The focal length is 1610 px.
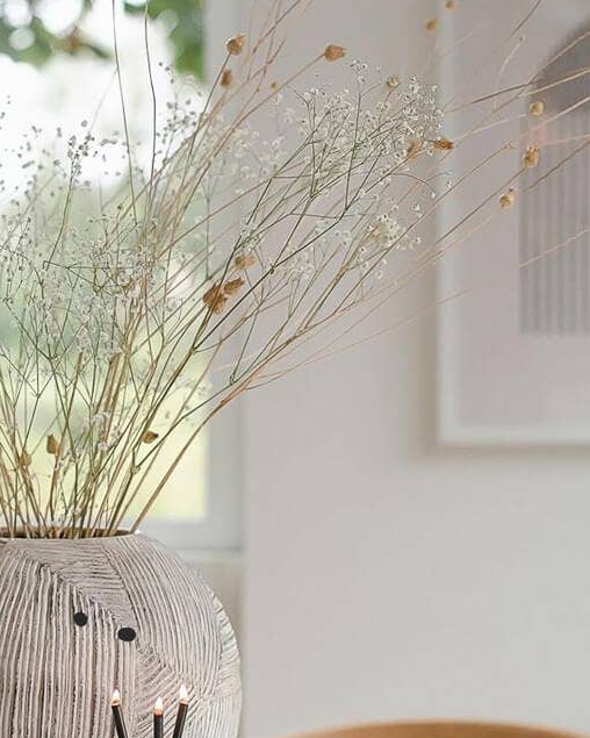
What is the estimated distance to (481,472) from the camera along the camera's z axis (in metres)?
2.33

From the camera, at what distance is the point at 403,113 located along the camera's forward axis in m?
0.98

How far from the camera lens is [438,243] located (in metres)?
2.28

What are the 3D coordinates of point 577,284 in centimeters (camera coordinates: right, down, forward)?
(40, -12, 230)

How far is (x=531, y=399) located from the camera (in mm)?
2299

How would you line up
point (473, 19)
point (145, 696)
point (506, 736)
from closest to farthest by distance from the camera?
point (145, 696) < point (506, 736) < point (473, 19)

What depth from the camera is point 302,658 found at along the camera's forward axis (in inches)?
91.7

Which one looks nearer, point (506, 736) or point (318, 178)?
point (318, 178)

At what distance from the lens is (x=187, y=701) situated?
97 centimetres

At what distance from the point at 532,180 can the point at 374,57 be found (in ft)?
0.96

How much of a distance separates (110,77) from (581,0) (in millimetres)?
742

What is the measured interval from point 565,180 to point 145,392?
1353mm

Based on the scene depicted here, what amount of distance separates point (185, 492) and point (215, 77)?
648 millimetres

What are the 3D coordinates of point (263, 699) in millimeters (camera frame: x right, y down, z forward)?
(-46, 480, 2328)

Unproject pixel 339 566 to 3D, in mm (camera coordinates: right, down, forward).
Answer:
(65, 287, 2329)

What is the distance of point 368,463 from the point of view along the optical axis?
233cm

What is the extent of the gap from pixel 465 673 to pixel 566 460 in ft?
1.12

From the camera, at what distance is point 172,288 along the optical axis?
1.07 m

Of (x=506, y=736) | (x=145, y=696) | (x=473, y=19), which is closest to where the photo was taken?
(x=145, y=696)

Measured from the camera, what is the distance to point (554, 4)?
230 centimetres

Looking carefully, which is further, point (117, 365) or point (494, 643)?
point (494, 643)

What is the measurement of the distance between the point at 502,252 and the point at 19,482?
1.33 m

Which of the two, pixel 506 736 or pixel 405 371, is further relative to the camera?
pixel 405 371
